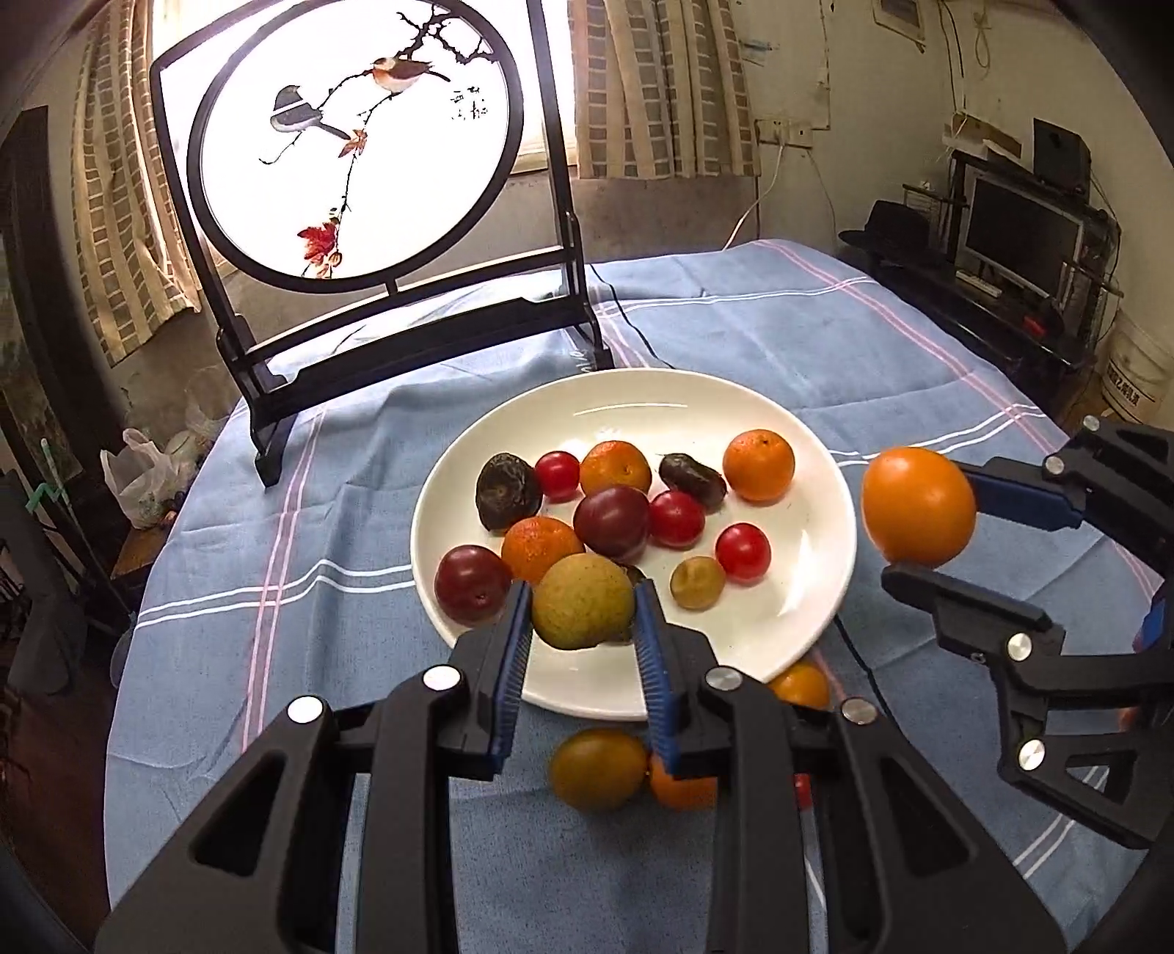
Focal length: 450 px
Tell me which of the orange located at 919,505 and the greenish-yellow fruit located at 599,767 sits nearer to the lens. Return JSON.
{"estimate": "orange"}
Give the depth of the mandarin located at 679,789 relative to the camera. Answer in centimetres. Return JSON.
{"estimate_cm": 14.1}
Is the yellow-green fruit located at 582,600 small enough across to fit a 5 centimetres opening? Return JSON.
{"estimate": true}
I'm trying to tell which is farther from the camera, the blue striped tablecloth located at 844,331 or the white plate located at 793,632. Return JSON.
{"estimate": "blue striped tablecloth"}
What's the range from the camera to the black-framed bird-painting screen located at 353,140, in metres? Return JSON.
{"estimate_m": 0.257}
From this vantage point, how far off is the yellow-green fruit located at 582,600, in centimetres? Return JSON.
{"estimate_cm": 10.8}
